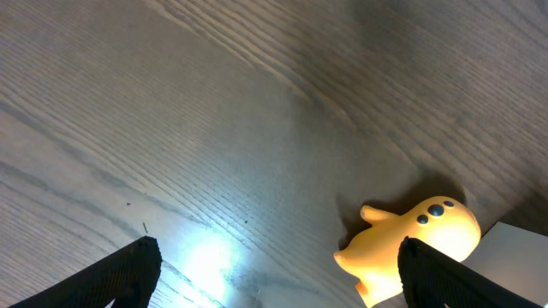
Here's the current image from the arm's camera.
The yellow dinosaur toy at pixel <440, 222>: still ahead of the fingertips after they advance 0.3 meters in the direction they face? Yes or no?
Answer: no
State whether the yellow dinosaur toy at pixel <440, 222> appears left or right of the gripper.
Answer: right
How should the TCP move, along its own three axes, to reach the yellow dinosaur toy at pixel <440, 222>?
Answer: right: 0.155 meters, down: 0.099 meters, forward: 0.133 meters
